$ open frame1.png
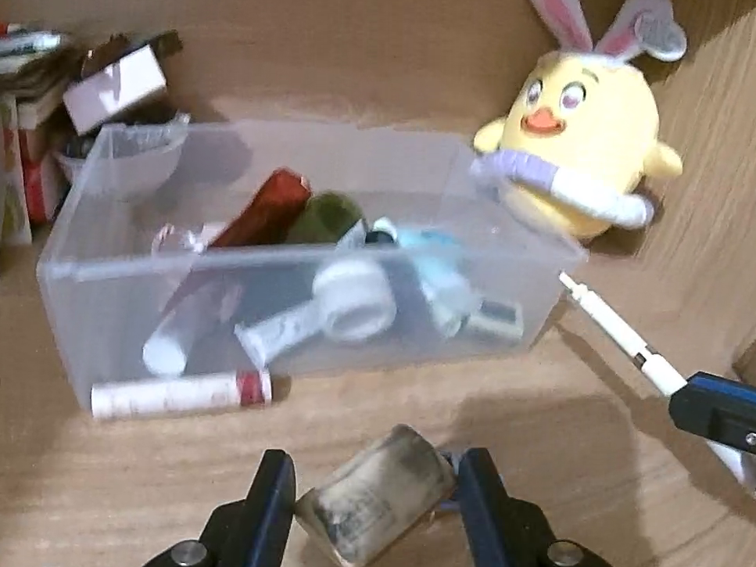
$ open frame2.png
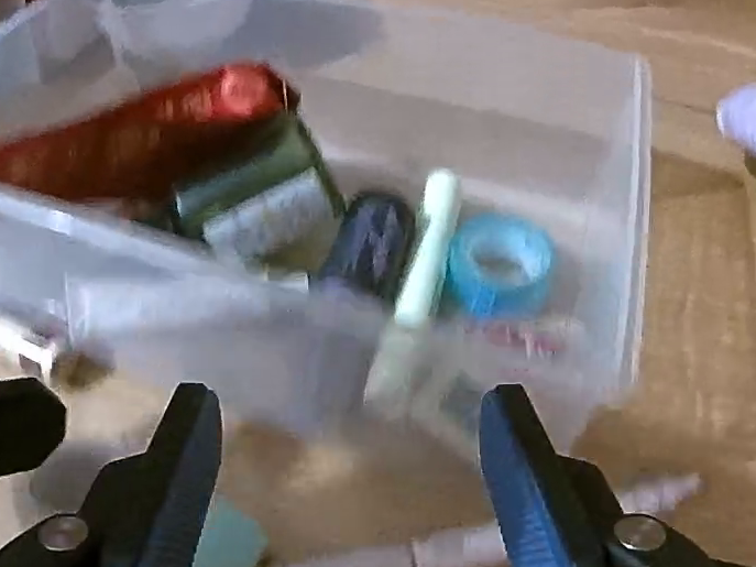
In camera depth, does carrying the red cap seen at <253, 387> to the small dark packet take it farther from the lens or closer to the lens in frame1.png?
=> Closer
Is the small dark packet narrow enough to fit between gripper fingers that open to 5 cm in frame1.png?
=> Yes
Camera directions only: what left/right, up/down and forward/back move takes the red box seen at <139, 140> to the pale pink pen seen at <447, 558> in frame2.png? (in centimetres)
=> Right 10.0 cm / down 12.1 cm / back 6.2 cm
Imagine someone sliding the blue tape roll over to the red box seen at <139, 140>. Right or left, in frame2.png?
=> Left
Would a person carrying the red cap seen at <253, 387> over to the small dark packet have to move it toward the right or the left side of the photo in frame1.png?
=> Right
